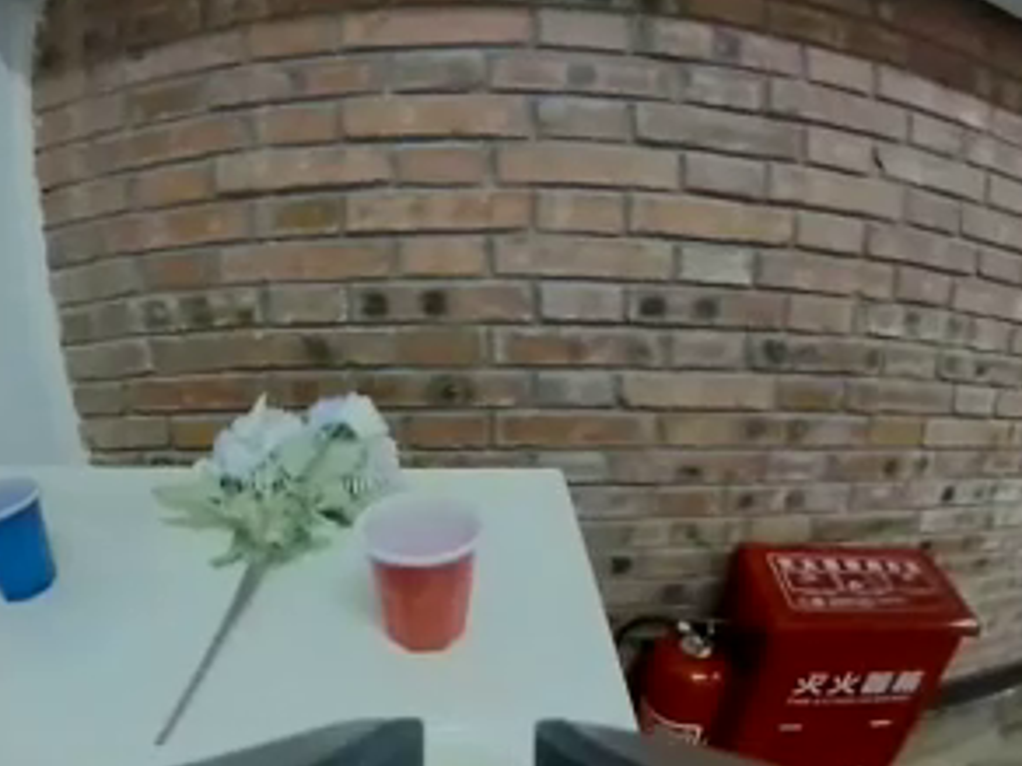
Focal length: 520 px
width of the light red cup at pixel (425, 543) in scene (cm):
5.0
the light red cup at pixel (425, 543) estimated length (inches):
3.5
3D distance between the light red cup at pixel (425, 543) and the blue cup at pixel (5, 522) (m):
0.302
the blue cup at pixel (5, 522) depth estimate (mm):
292
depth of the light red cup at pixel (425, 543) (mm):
291
